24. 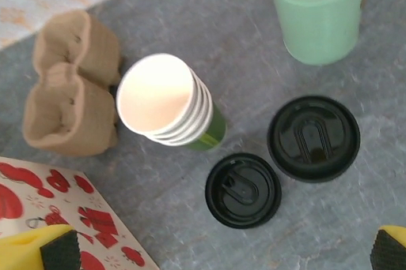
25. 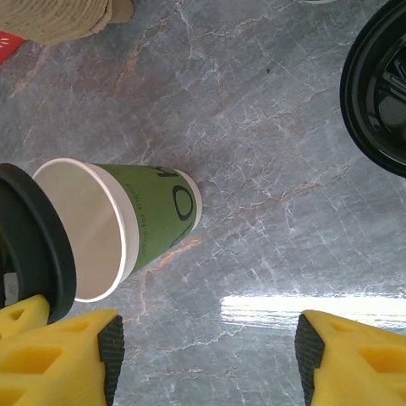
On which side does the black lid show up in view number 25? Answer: left
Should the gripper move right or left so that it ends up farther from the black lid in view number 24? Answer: left
